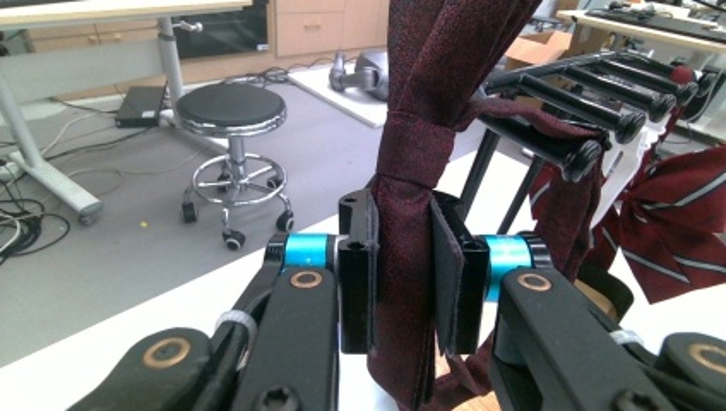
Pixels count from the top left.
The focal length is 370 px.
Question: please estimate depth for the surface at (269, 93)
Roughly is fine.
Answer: 119 centimeters

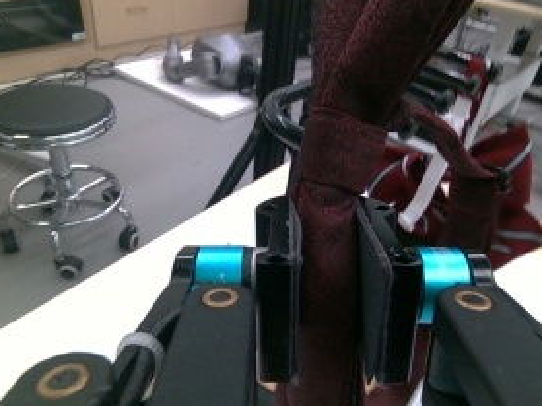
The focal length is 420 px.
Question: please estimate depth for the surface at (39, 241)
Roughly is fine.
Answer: 129 centimeters

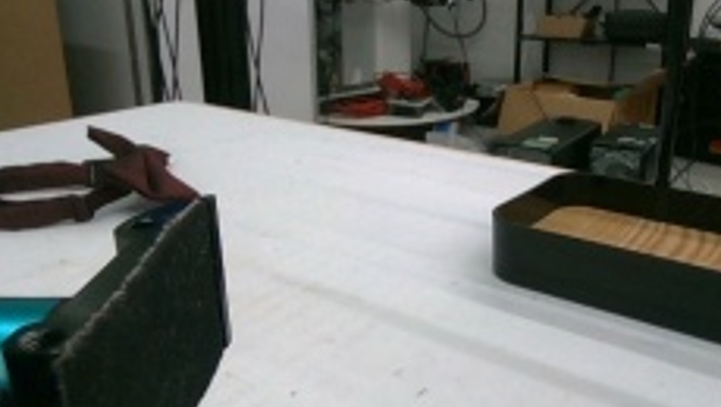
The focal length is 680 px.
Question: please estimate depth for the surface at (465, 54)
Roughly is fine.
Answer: 347 centimeters

